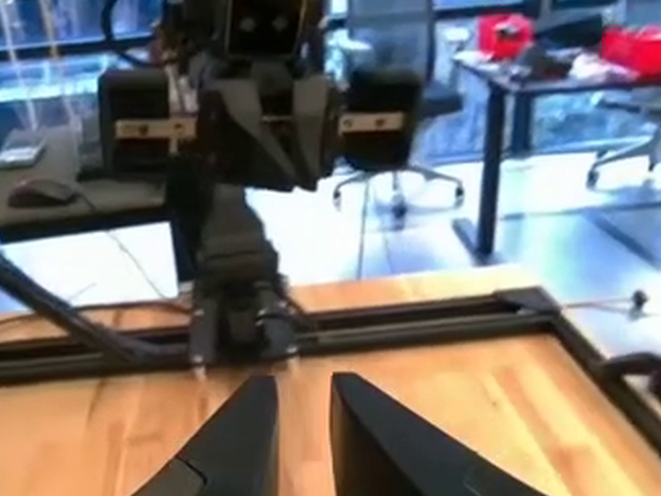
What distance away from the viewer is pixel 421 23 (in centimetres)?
350.8

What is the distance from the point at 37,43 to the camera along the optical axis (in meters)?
3.510

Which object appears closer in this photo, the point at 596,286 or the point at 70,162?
the point at 70,162

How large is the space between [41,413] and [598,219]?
3.238 m

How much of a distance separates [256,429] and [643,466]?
0.633 meters

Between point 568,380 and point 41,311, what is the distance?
585 mm

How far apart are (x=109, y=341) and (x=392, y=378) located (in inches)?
12.85

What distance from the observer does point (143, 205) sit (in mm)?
1116

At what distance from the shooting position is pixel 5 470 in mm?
601

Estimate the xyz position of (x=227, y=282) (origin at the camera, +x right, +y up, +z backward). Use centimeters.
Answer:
(-12.0, -4.0, -75.2)

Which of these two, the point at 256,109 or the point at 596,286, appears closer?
the point at 256,109

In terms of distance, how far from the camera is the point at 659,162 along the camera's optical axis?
3800mm

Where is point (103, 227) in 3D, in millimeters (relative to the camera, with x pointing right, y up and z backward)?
(-394, 36, -1109)

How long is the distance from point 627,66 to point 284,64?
97.43 inches

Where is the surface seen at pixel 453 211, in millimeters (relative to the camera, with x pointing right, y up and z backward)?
(632, 187, -3599)

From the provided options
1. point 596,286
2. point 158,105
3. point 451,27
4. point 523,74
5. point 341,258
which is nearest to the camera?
point 158,105

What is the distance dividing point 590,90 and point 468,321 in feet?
6.208

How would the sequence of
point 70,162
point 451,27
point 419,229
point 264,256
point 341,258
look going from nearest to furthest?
1. point 264,256
2. point 70,162
3. point 341,258
4. point 419,229
5. point 451,27

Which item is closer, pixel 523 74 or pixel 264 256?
pixel 264 256

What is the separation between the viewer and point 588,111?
4017mm

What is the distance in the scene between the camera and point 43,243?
114.1 centimetres

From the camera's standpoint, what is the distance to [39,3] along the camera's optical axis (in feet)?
11.282

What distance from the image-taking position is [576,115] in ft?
13.202
